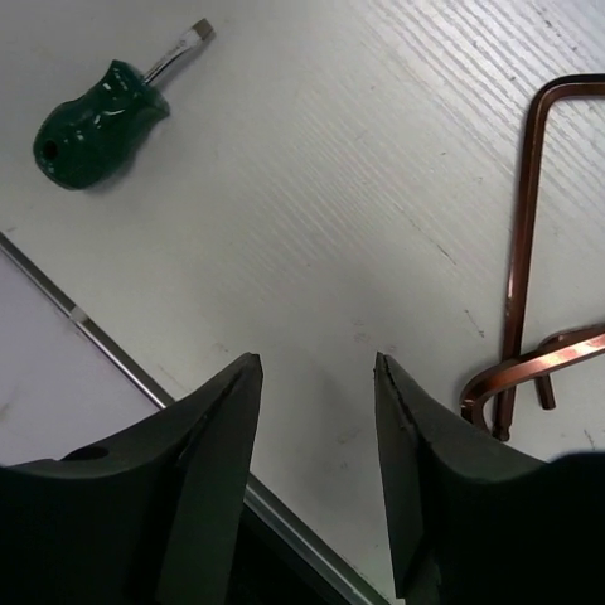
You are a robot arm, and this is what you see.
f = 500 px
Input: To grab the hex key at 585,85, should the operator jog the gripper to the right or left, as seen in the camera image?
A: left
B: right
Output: B
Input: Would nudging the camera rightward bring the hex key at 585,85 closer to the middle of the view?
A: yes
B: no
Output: A
